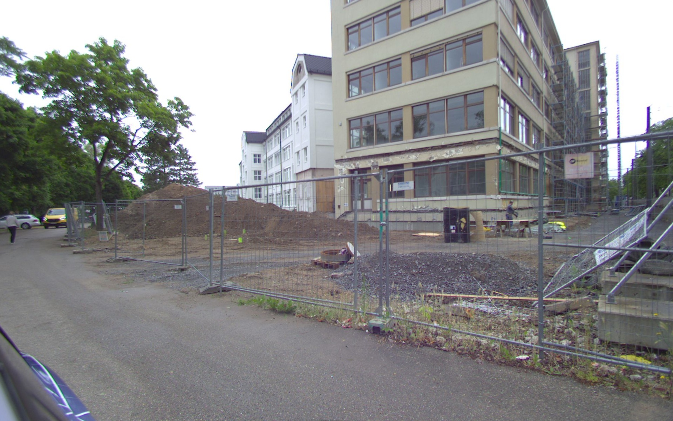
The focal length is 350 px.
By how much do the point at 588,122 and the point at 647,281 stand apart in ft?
236

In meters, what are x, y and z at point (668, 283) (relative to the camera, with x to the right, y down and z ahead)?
(4.57, 0.98, 4.73)

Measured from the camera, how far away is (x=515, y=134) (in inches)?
1051

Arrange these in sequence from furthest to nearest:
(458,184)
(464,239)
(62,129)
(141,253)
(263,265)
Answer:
(458,184), (62,129), (464,239), (141,253), (263,265)

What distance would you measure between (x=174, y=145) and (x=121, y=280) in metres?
14.1

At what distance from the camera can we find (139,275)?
920 centimetres

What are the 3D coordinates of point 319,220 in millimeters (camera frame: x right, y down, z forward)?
(-648, 586, 18480)

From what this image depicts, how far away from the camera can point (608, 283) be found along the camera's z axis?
6.01 meters

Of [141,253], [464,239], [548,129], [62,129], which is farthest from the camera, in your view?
[548,129]

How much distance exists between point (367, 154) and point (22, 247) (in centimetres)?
2189

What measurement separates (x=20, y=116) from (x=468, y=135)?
3357 cm

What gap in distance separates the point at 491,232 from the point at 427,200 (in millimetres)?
7230

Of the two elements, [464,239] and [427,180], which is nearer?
[464,239]

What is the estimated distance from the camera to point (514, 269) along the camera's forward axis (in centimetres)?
682

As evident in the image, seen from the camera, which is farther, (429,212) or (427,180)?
(427,180)

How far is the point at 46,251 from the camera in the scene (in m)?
15.1

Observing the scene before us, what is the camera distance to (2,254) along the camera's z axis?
1438 cm

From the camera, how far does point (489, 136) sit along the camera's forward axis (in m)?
22.3

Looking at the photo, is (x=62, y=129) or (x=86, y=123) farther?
(x=62, y=129)

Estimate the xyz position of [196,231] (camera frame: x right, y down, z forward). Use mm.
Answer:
(-7676, 1241, 19983)

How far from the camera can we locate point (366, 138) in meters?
34.0

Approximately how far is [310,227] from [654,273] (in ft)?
46.3

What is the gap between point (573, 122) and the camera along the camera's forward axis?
4763 centimetres
